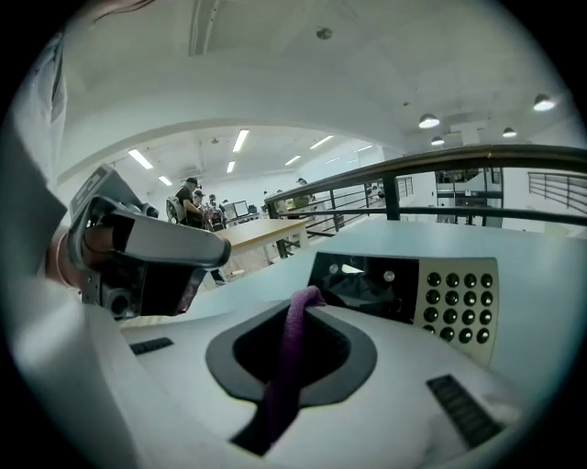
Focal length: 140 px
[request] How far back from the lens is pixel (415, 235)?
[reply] about 34 centimeters
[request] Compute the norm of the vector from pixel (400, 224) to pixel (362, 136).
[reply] about 346 centimeters
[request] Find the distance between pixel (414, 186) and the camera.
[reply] about 484 centimeters
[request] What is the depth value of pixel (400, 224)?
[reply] about 46 centimeters
